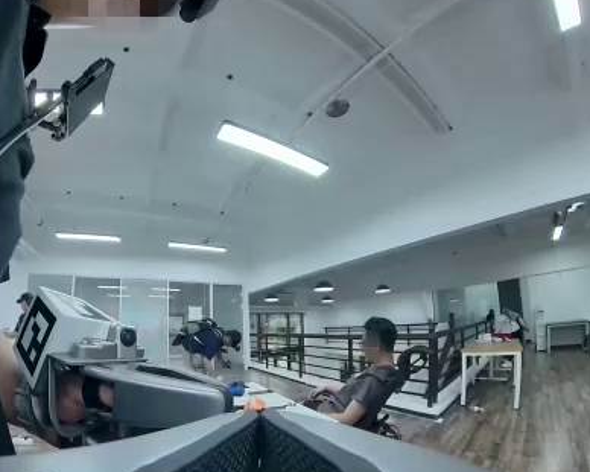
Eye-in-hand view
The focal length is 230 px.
Q: What's the as-the-crow-flies distance from the seated person seen at column 374, row 369 to the point at column 96, row 174?
A: ~444 cm.
Q: How far does the camera sit from the point at column 326, row 398?
A: ~129 cm.
Q: Is the seated person seen at column 374, row 369 less than 300 cm away from where the picture was taken? Return a boolean.
A: True
